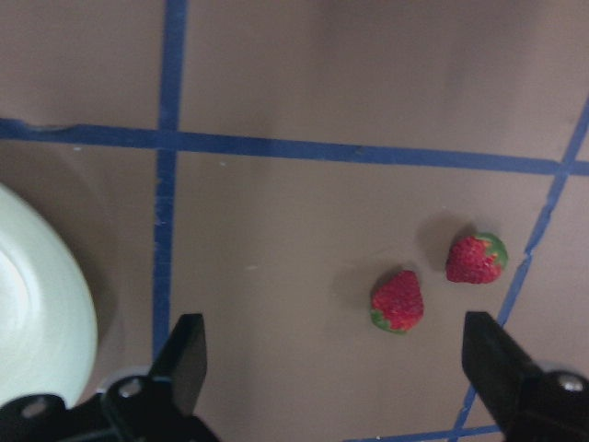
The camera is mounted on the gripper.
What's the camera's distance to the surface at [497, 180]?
10.3 in

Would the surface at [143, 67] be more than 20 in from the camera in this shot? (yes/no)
No

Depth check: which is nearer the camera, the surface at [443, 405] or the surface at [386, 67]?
The surface at [386, 67]

